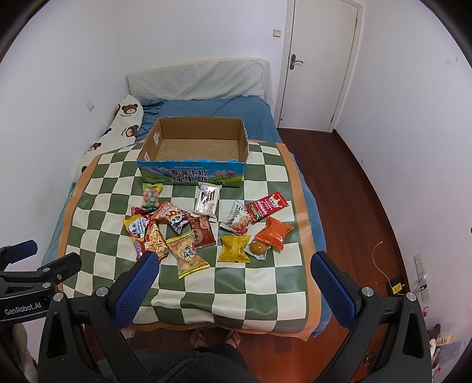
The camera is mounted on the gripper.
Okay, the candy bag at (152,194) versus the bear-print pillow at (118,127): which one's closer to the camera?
The candy bag sits closer.

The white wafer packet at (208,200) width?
It measures about 7.0 centimeters.

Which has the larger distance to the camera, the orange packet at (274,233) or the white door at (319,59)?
The white door sits farther back.

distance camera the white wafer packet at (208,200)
It's 59.4 centimeters away.

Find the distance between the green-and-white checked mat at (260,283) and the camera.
About 47.1 centimeters.

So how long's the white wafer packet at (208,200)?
10.7 centimeters or so.

